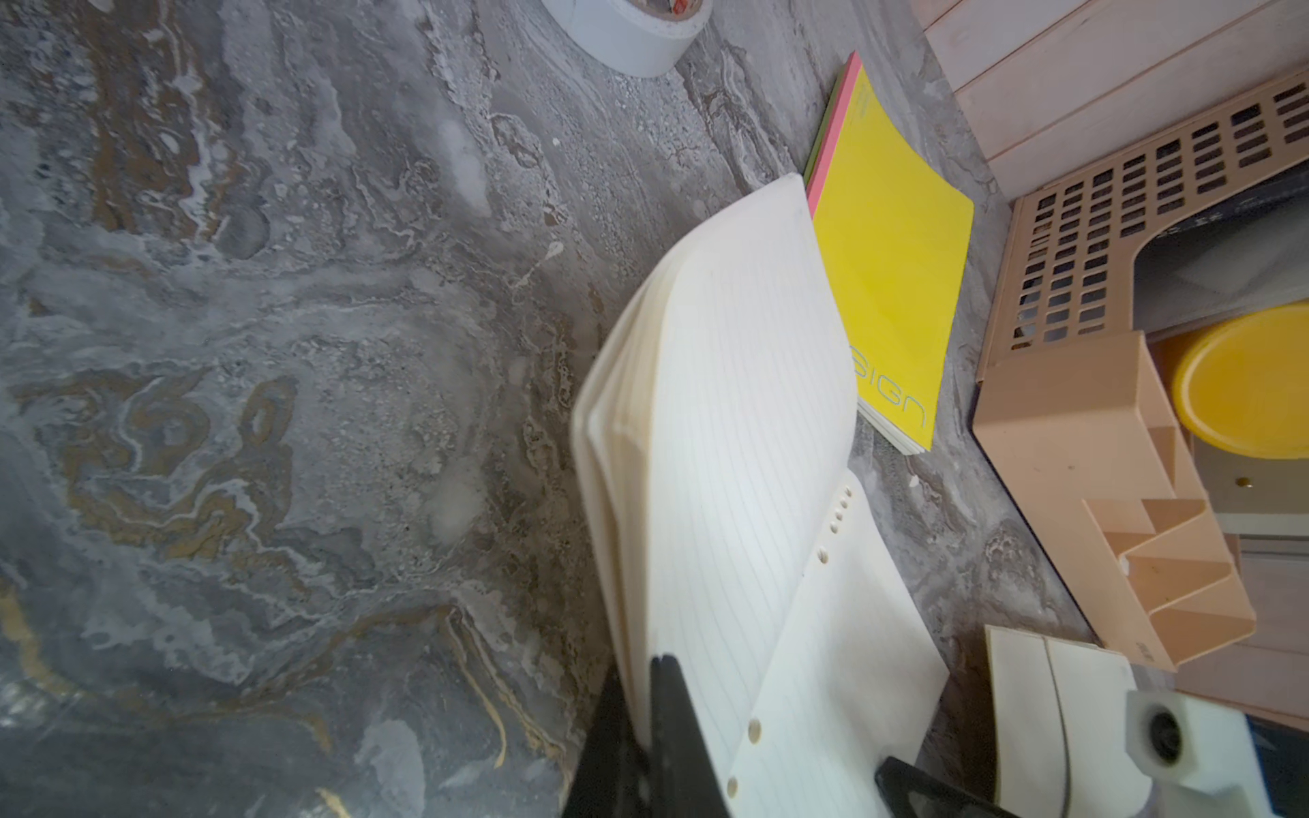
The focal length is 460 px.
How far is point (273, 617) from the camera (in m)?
0.119
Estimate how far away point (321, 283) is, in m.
0.135
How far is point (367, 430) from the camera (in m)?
0.136
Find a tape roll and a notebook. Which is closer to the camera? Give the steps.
Tape roll: at (638, 38), depth ≈ 19.9 cm
Notebook: at (893, 219), depth ≈ 30.1 cm
Comparison: 19.9 < 30.1
Closer to the camera: tape roll
